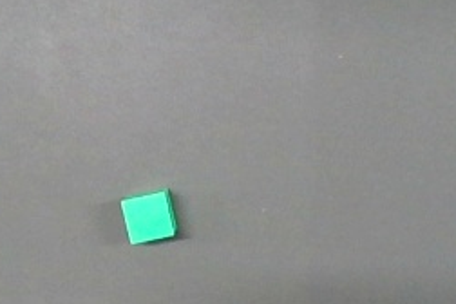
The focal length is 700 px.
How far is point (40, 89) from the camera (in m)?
0.565
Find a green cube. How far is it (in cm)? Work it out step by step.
Position in the image: (151, 219)
Endpoints: (124, 222), (172, 213)
Apparent size = √((172 - 124)² + (222 - 213)²) = 49 px
True size ≈ 4.0 cm
Distance = focal length × true size / apparent size = 700 × 4.0 / 49 = 57.1 cm
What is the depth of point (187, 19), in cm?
55.5
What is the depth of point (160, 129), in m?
0.568
